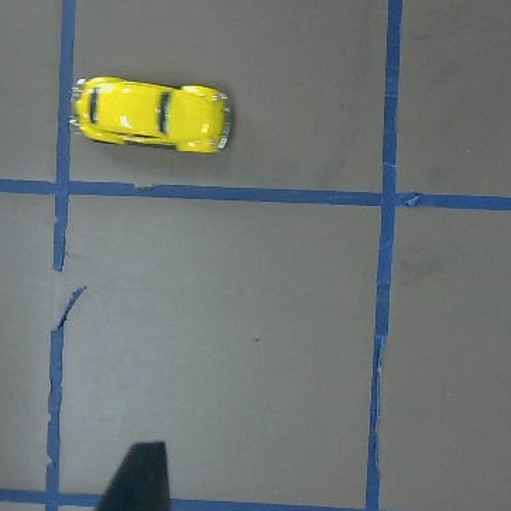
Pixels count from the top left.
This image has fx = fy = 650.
The approach depth from the fingertips to the car is about thirty-one centimetres.
Measured left/right from the fingertips, the car sits fifteen centimetres to the left.
For pointing at the car, the required shift in the wrist image is up.
